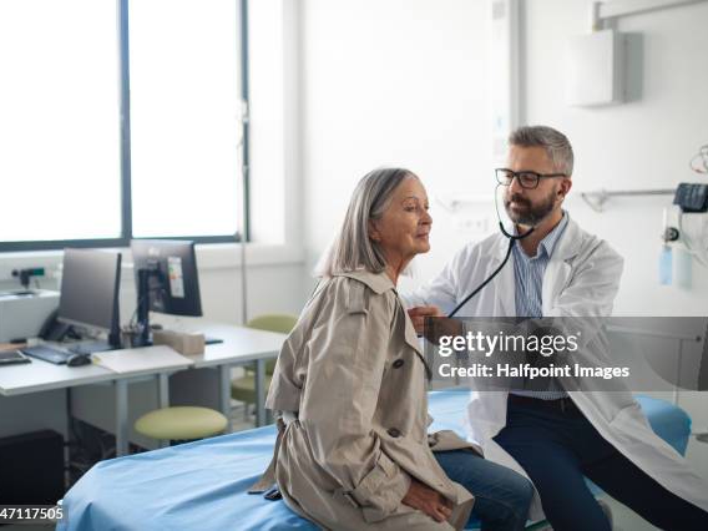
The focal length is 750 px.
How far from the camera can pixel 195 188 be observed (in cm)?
501

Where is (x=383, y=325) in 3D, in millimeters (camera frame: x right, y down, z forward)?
(62, 128, 1573)

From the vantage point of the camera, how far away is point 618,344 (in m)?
3.24

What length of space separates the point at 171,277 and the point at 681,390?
2239mm

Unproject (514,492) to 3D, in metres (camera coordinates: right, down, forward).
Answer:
(0.38, 0.54, 1.77)

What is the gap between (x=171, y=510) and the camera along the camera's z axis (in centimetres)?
177

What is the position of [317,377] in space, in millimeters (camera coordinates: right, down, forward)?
(-74, 225, 1504)

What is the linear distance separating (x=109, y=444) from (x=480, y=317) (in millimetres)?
2241

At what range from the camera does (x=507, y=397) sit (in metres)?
2.15

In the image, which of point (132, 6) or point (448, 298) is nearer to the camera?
point (448, 298)

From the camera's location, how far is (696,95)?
301cm

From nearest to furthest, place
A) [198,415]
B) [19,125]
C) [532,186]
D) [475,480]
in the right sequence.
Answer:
[475,480] < [532,186] < [198,415] < [19,125]

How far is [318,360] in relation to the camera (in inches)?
59.6

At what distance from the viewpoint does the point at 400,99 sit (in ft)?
14.2

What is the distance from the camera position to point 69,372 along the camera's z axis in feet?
8.96

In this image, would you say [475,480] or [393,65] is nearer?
[475,480]

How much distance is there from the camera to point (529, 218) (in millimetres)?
2189

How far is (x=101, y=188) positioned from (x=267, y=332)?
1.58 meters

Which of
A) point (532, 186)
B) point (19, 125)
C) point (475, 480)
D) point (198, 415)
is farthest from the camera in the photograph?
point (19, 125)

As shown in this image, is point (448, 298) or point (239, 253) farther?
point (239, 253)

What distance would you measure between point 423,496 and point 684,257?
195 cm

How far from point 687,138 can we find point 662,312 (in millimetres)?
724

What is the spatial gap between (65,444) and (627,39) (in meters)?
3.12
